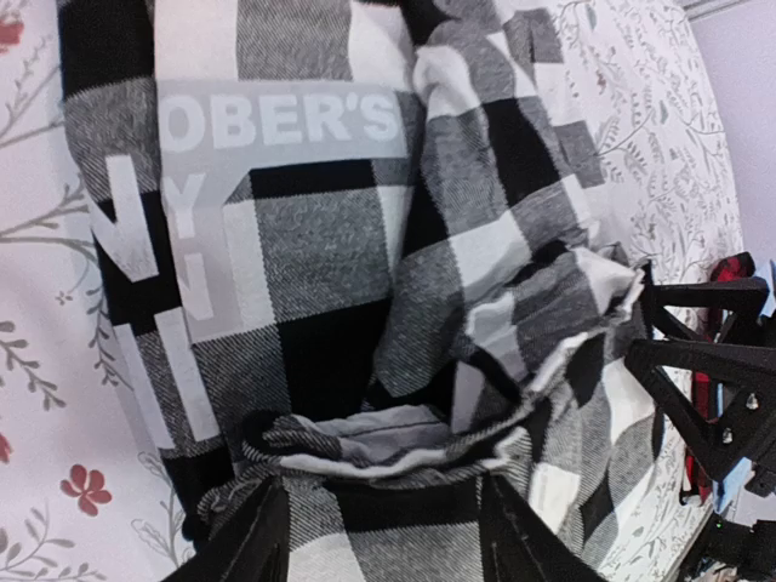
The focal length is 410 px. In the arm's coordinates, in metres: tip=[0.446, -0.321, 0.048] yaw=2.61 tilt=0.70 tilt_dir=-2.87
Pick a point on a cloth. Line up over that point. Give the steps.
Cloth: at (414, 261)
Going straight down, the gripper lands at: (379, 489)
Gap right in the picture ≈ 0.018 m
Gap up in the picture ≈ 0.060 m
Picture right, in the arm's axes = (cos(yaw), sin(yaw)) = (cos(2.61), sin(2.61)) = (-0.862, 0.507)
Picture up, in the arm's axes = (-sin(yaw), cos(yaw)) = (-0.507, -0.862)
Move = gap right × picture right + gap up × picture up = 0.018 × (-0.862, 0.507) + 0.060 × (-0.507, -0.862) = (-0.046, -0.043) m
Target = tip + move = (0.446, -0.321) + (-0.046, -0.043) = (0.400, -0.364) m
Distance to move = √((-0.046)² + (-0.043)²) = 0.063 m
Lined up before moving (within 0.02 m)? 0.063 ≥ 0.02, so no
